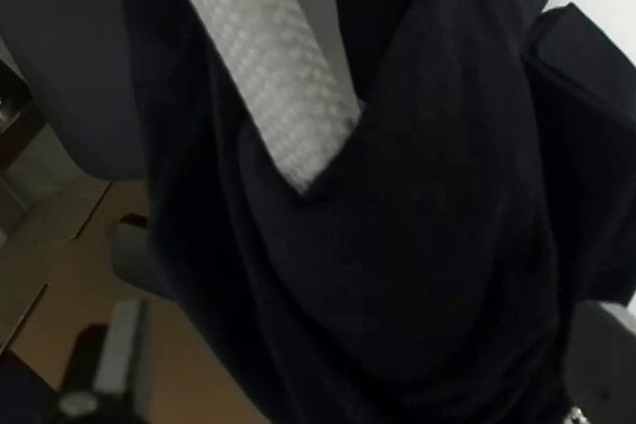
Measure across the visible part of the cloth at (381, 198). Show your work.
Actual span ≈ 13.4 cm
Edges: (174, 296), (573, 108)
Span in the image = √((573 - 174)² + (296 - 108)²) = 441 px
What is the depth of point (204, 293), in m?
0.24
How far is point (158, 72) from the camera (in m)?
0.32
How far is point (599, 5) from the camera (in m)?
0.44
